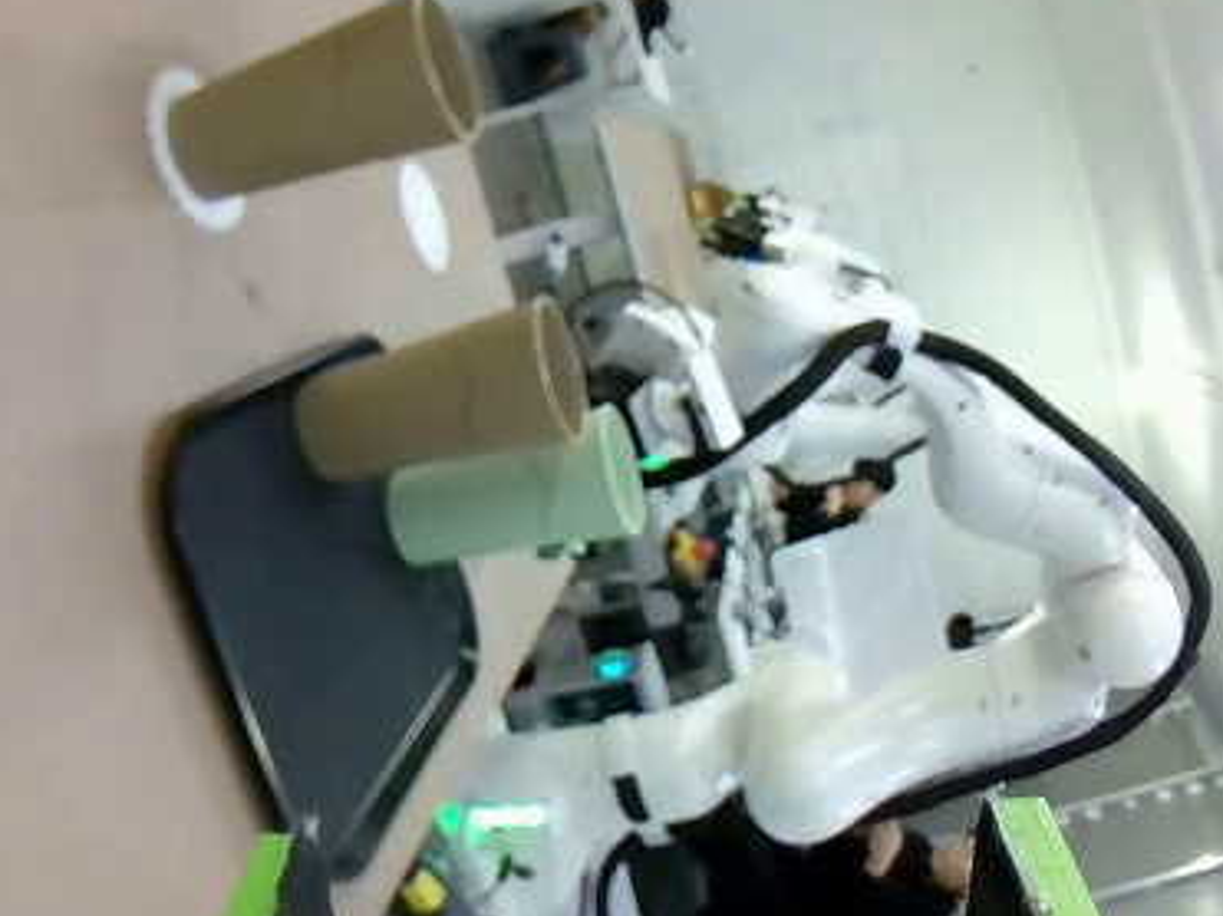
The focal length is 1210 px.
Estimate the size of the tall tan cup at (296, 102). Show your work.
True size ≈ 17.1 cm
Edge pixels: (171, 134), (469, 60)
Size in the image = √((469 - 171)² + (134 - 60)²) = 307 px
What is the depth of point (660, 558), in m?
2.55
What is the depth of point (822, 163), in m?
5.19
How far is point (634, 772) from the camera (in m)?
1.12
